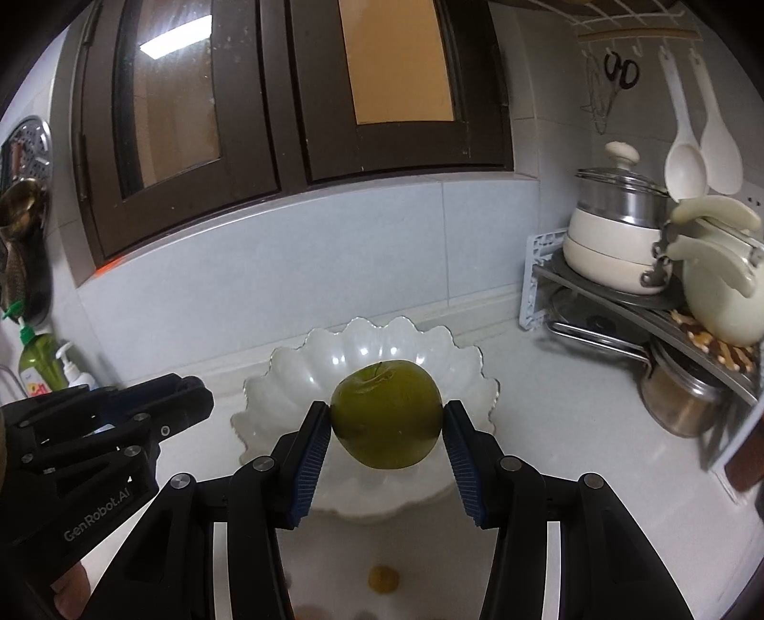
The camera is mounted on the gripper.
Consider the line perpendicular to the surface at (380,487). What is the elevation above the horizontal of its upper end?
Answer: ~77°
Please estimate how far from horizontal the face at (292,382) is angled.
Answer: ~53°
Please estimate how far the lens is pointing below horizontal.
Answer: ~28°
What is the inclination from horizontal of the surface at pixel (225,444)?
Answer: ~0°
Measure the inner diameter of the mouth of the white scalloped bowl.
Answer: ~26.0 cm
